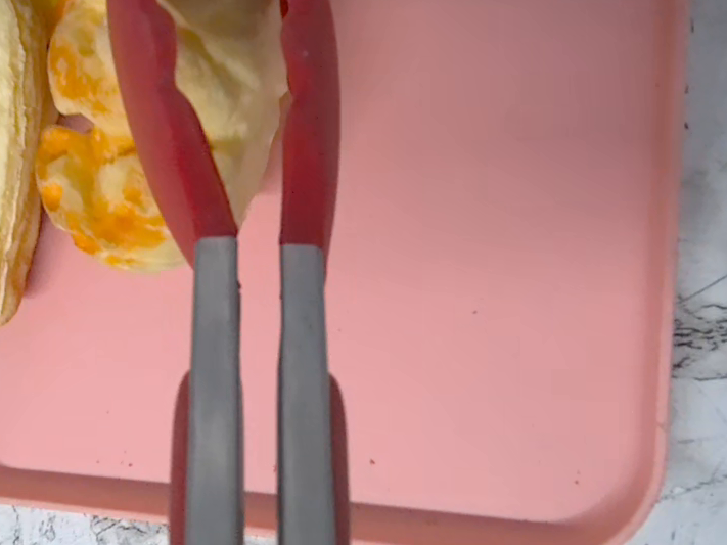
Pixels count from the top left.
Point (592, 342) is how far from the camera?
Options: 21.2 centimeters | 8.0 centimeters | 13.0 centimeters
21.2 centimeters
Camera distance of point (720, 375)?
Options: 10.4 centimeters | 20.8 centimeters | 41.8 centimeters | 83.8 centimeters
20.8 centimeters
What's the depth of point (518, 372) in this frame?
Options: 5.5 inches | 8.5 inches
8.5 inches
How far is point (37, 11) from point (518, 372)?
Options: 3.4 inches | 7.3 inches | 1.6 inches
7.3 inches
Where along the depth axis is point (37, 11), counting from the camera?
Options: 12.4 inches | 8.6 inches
8.6 inches
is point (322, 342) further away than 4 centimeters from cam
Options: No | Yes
Yes
